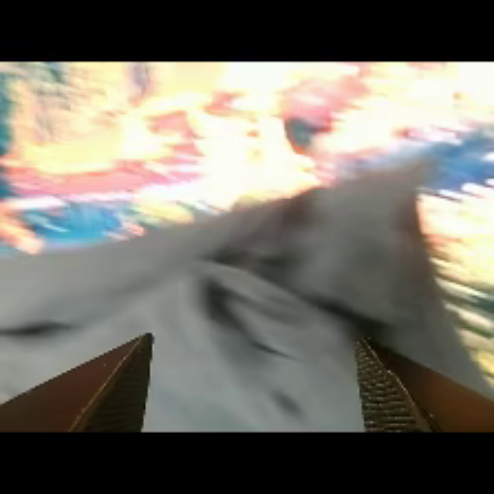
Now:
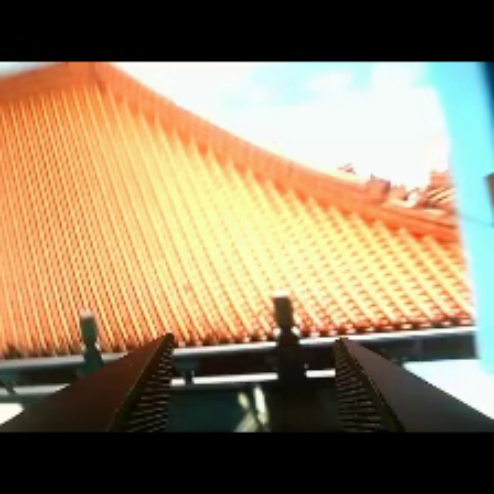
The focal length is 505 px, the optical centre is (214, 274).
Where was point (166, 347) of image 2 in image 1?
on the gripper
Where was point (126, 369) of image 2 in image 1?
on the gripper
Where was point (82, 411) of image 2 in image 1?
on the gripper
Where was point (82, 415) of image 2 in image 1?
on the gripper
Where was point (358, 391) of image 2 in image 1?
on the gripper
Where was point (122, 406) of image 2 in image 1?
on the gripper
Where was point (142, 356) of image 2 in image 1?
on the gripper
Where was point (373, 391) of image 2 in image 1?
on the gripper
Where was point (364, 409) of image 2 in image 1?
on the gripper
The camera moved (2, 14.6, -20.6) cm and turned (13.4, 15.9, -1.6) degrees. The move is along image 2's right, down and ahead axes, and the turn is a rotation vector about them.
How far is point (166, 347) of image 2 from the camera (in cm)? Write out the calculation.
Same point in image 1: it moves with the camera, so can't triangulate
Estimated depth ≈ 15.8 cm
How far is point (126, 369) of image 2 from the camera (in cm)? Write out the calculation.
Same point in image 1: it moves with the camera, so can't triangulate
Estimated depth ≈ 13.3 cm
